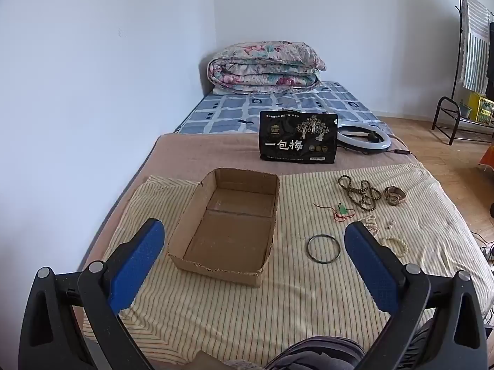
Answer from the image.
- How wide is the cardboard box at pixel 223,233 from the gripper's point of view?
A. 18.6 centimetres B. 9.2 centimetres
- A
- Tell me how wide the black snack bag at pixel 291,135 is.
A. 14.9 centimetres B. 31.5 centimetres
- A
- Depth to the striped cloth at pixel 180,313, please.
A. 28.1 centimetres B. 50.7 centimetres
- A
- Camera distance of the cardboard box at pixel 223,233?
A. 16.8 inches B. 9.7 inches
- A
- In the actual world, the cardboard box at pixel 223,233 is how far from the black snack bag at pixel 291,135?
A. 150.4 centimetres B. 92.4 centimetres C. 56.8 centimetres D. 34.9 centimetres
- D
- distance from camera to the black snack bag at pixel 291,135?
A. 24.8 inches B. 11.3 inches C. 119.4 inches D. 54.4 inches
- A
